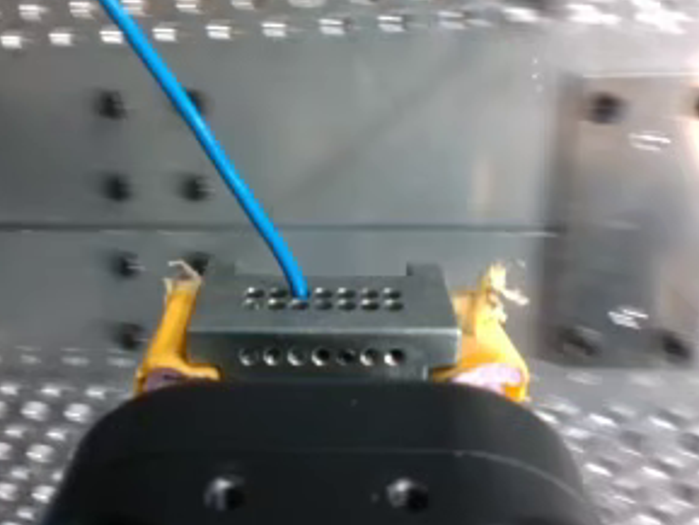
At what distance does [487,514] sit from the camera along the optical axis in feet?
0.234

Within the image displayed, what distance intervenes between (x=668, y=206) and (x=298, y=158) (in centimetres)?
12.6

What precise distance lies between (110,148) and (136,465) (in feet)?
0.715

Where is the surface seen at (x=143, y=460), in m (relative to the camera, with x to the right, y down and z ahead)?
(-0.022, 0.021, 0.076)

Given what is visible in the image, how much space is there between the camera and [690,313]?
0.252 meters

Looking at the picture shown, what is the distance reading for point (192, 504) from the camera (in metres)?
0.071

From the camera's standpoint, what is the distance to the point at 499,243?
0.853ft

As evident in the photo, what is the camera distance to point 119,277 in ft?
0.936

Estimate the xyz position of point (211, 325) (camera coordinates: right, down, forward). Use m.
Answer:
(-0.022, 0.010, 0.116)

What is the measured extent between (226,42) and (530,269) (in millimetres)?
135

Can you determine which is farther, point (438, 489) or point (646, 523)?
point (646, 523)

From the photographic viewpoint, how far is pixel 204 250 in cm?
27.7

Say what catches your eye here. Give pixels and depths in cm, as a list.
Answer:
- connector (318,298): 12.3 cm

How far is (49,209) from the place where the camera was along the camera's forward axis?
282 mm

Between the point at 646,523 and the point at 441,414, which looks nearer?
the point at 441,414

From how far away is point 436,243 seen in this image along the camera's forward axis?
0.864ft

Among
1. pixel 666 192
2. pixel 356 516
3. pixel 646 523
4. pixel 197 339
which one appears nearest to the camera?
pixel 356 516

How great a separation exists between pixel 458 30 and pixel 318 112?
0.055 meters
